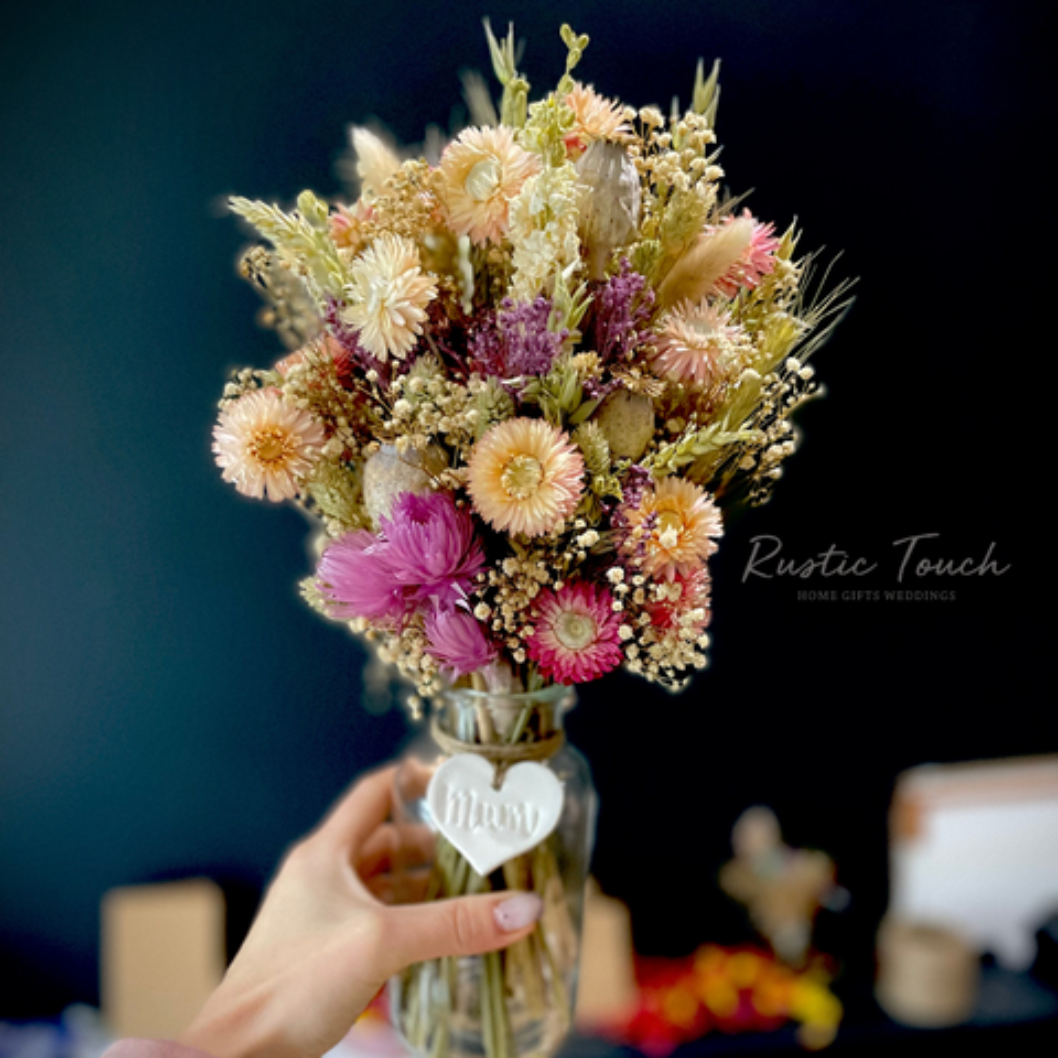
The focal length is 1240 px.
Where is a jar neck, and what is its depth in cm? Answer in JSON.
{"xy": [503, 715], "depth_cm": 48.6}
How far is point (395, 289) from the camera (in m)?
0.406
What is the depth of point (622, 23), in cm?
66.8
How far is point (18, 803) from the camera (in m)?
0.726
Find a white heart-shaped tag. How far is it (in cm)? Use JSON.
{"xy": [492, 810], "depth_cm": 47.8}
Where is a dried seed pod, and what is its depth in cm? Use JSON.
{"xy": [607, 203], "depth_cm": 42.3}
